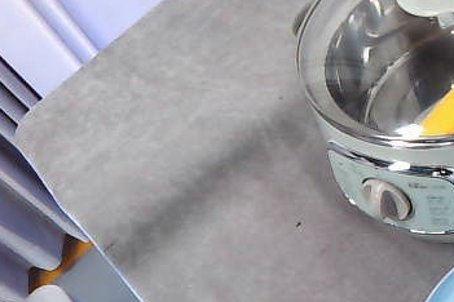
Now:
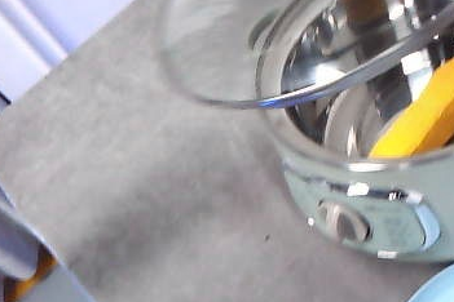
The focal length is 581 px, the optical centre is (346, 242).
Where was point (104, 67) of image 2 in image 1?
[139, 61]
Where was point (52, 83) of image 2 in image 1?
[86, 75]
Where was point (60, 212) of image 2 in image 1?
[96, 197]
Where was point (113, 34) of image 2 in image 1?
[148, 29]
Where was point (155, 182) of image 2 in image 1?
[189, 170]
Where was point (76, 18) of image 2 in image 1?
[107, 19]
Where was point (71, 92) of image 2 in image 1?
[107, 84]
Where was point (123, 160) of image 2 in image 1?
[158, 149]
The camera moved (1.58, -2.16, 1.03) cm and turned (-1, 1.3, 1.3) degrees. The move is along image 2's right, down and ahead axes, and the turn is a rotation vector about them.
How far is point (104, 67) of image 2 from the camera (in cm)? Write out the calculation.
In image 1: (139, 61)
Lens distortion: small
With the camera's turn undone = (139, 61) rotated by (1, -1.3, -1.3) degrees = (119, 53)
Shift in x = 119 − 104 = 15 px
Pixels from centre = 119 − 346 = -227 px
Depth = (focal length × move right − pixels from centre × move ahead) ÷ shift = (581 × 1.58 − (-227) × 1.03) ÷ 15 = (917.98 − (-233.81)) ÷ 15 = 1151.79 ÷ 15 = 76.8 cm
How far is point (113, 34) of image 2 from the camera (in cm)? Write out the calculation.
In image 1: (148, 29)
Lens distortion: small
With the camera's turn undone = (148, 29) rotated by (1, -1.3, -1.3) degrees = (127, 20)
Shift in x = 127 − 113 = 14 px
Pixels from centre = 127 − 346 = -219 px
Depth = (focal length × move right − pixels from centre × move ahead) ÷ shift = (581 × 1.58 − (-219) × 1.03) ÷ 14 = (917.98 − (-225.57)) ÷ 14 = 1143.55 ÷ 14 = 81.7 cm
